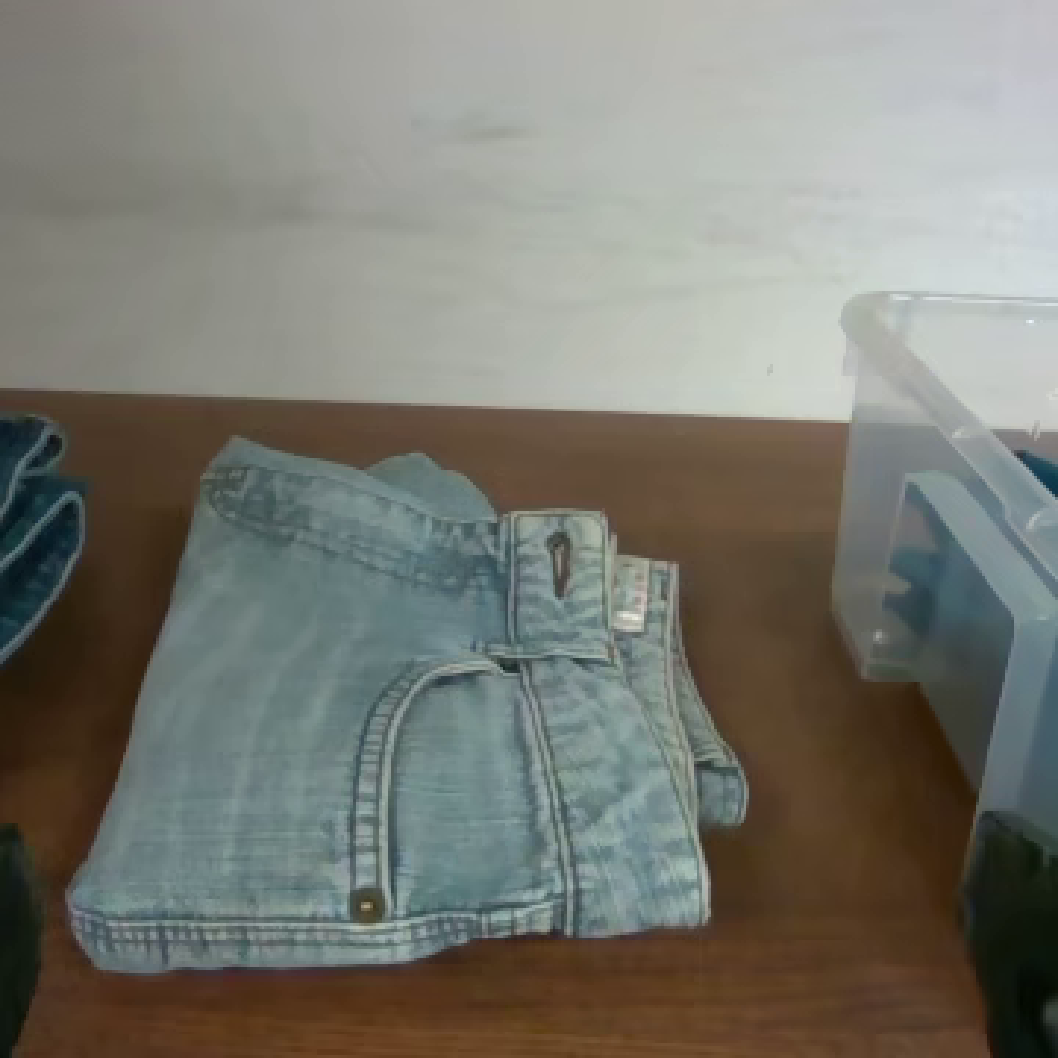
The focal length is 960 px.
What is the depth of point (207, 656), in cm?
33.7
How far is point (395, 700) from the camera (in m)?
0.305
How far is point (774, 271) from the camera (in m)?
0.585
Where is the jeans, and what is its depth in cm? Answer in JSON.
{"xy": [430, 768], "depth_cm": 28.4}
